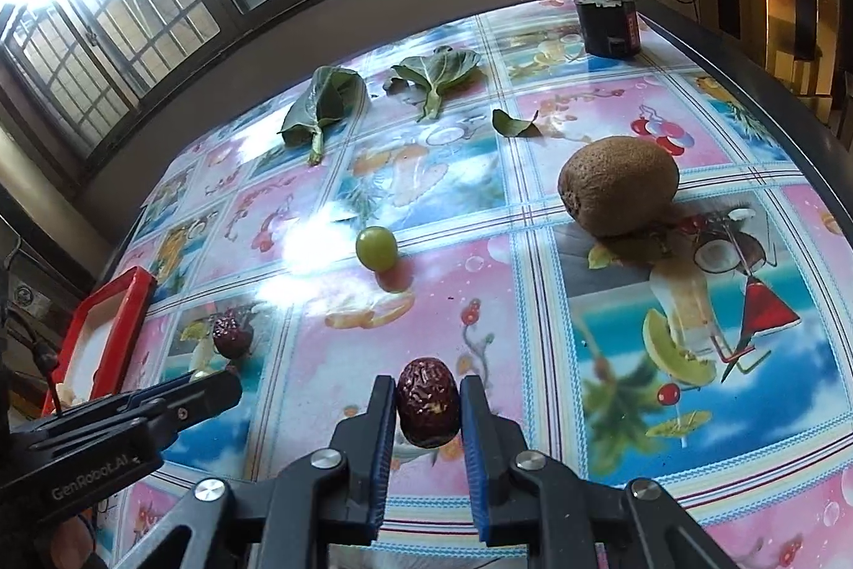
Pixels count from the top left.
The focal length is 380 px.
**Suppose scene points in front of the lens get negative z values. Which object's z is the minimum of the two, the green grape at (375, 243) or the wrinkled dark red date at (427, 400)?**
The green grape.

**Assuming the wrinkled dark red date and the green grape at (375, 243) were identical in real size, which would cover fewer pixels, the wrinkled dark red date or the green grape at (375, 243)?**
The green grape.

